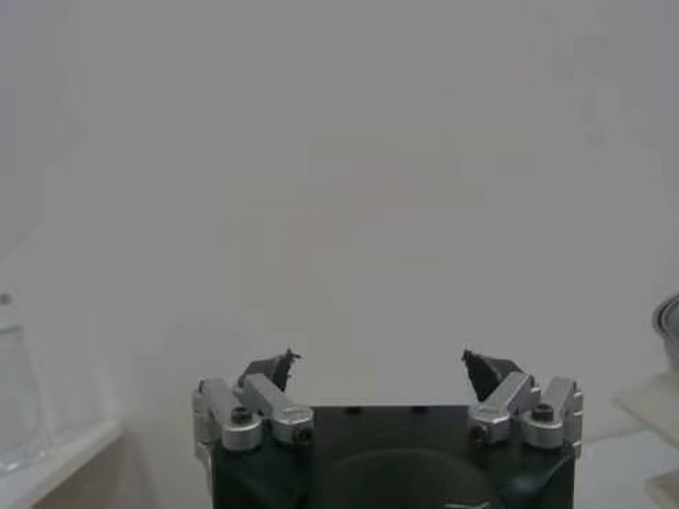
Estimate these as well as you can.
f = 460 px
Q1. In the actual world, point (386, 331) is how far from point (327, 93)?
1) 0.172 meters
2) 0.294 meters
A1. 2)

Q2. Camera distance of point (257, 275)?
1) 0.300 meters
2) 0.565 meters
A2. 2)

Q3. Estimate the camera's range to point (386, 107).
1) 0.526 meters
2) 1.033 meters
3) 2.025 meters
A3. 1)

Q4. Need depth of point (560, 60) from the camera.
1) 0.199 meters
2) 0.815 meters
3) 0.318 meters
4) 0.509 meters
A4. 4)

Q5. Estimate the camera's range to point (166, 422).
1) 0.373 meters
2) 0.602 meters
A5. 2)

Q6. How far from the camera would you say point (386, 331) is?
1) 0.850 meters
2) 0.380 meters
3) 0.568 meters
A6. 3)

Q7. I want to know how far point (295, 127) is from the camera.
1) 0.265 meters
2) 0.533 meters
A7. 2)

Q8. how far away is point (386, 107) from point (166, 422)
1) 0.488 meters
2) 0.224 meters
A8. 1)

